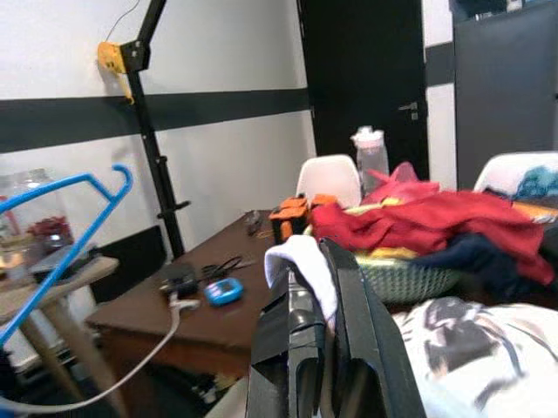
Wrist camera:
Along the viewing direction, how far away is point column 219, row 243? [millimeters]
918 mm
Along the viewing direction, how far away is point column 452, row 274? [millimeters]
396 mm
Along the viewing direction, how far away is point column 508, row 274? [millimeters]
384 mm
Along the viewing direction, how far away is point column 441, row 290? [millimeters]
411 mm
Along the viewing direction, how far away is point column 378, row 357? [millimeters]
66 mm
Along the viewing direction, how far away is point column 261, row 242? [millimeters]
856 mm
